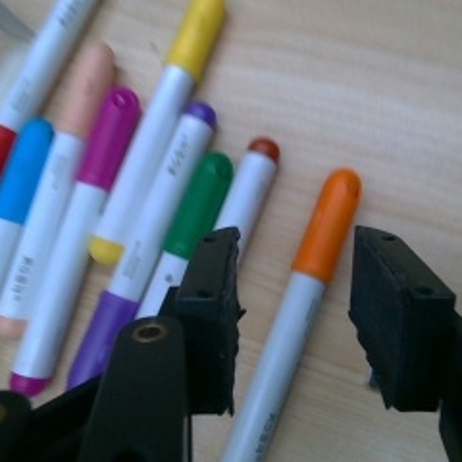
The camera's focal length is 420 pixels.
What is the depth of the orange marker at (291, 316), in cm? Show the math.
Real span ~ 1.4 cm
Edge pixels: (278, 312), (312, 324)
Span in pixels = sqrt((312 - 278)**2 + (324 - 312)**2) = 36 px
Depth = focal length * real span / span in pixels = 420 * 1.4 / 36 = 16.3 cm
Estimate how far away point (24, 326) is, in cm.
17.0
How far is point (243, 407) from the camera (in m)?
0.159
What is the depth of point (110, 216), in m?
0.174
